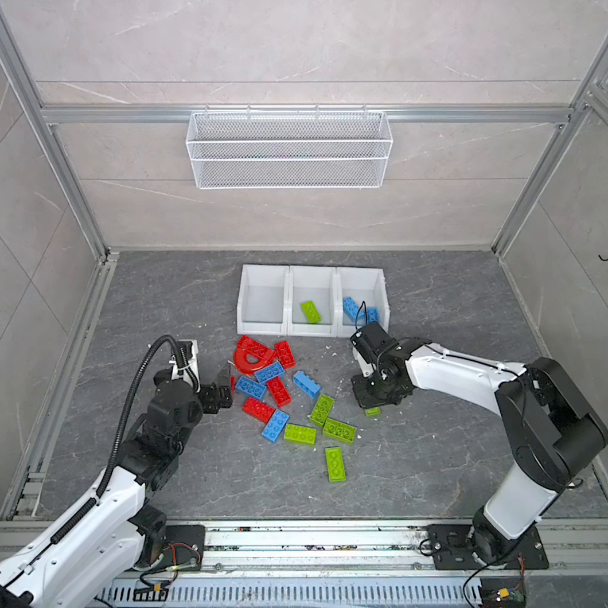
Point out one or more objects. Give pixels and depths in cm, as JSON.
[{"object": "blue lego brick", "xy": [273, 428], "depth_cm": 88.1}, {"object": "white left bin", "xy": [262, 308], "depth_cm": 108.8}, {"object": "red lego brick", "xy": [275, 385], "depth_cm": 93.6}, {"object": "blue lego brick", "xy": [250, 388], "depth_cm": 93.3}, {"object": "red lego brick", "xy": [283, 349], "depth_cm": 99.9}, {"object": "white wire mesh basket", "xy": [350, 155], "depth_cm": 89.7}]
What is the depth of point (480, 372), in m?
0.553
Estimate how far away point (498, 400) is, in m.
0.498
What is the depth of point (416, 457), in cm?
86.1
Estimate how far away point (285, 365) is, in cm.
98.3
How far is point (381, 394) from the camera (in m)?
0.806
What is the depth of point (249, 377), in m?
0.959
